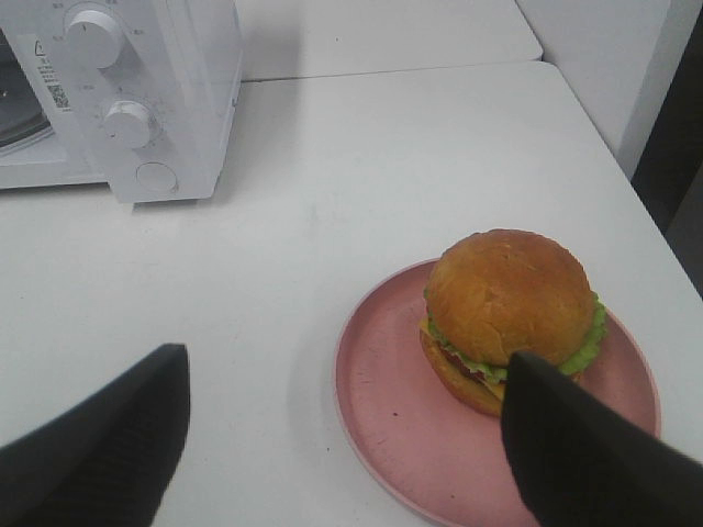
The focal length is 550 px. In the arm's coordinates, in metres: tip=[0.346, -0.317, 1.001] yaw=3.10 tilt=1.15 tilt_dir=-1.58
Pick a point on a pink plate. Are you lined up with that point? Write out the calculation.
Pink plate: at (406, 429)
Where the gripper would land, going straight down: below the picture
Gap right in the picture ≈ 0.026 m
Gap up in the picture ≈ 0.109 m
Picture right, in the arm's axes = (cos(yaw), sin(yaw)) = (cos(3.10), sin(3.10)) = (-0.999, 0.042)
Picture up, in the arm's axes = (-sin(yaw), cos(yaw)) = (-0.042, -0.999)
Move = gap right · picture right + gap up · picture up = 0.026 · (-0.999, 0.042) + 0.109 · (-0.042, -0.999) = (-0.031, -0.108) m
Target = tip + move = (0.346, -0.317) + (-0.031, -0.108) = (0.315, -0.425) m
Length of the move = √((-0.031)² + (-0.108)²) = 0.112 m
Lined up (within 0.02 m)? 0.112 ≥ 0.02, so no
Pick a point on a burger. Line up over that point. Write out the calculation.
Burger: at (511, 318)
Where the gripper would land, going straight down: below the picture
Gap right in the picture ≈ 0.087 m
Gap up in the picture ≈ 0.131 m
Picture right, in the arm's axes = (cos(yaw), sin(yaw)) = (cos(3.10), sin(3.10)) = (-0.999, 0.042)
Picture up, in the arm's axes = (-sin(yaw), cos(yaw)) = (-0.042, -0.999)
Move = gap right · picture right + gap up · picture up = 0.087 · (-0.999, 0.042) + 0.131 · (-0.042, -0.999) = (-0.092, -0.127) m
Target = tip + move = (0.346, -0.317) + (-0.092, -0.127) = (0.254, -0.444) m
Length of the move = √((-0.092)² + (-0.127)²) = 0.157 m
Lined up before moving (within 0.02 m)? 0.157 ≥ 0.02, so no
